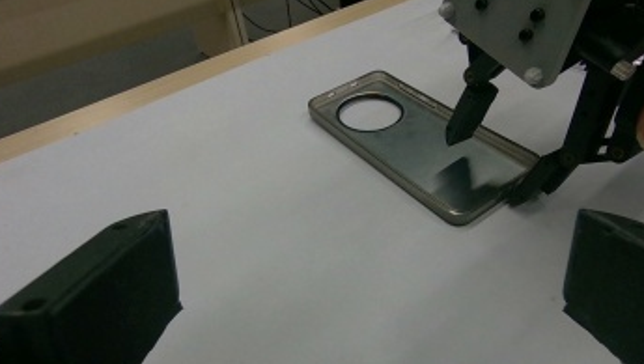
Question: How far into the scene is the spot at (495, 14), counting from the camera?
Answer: I'd estimate 5.9 inches.

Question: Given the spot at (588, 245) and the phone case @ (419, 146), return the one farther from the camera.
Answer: The phone case @ (419, 146) is deeper.

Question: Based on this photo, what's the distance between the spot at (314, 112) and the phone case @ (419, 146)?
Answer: About 3.6 inches apart.

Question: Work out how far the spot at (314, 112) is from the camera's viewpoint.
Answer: It's 13.0 inches away.

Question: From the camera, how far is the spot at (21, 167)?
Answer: Roughly 13.2 inches from the viewpoint.

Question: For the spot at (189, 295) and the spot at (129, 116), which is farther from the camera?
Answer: The spot at (129, 116) is deeper.

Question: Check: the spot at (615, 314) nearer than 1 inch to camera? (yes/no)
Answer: No

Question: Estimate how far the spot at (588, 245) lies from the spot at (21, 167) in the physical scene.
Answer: That's roughly 15.5 inches.

